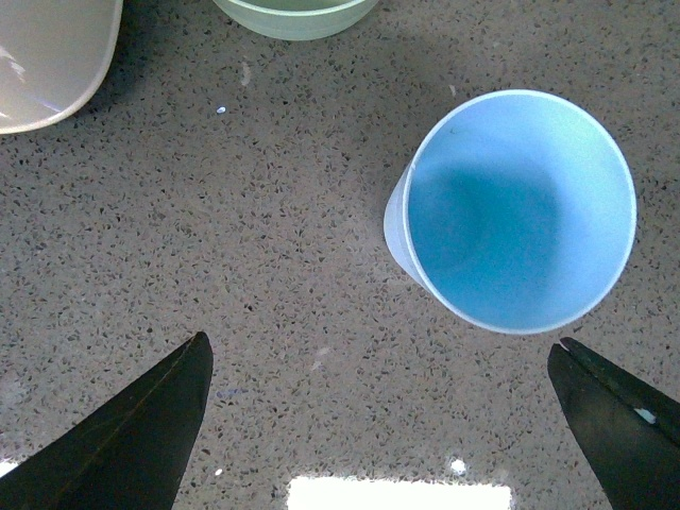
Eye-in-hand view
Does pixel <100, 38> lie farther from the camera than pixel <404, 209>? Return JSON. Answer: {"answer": true}
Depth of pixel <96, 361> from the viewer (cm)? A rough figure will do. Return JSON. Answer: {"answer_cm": 20}
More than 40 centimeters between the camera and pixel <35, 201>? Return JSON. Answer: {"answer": false}
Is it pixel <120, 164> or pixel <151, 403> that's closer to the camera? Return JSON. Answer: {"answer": "pixel <151, 403>"}
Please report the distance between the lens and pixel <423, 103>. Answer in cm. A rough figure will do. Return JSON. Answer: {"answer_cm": 21}
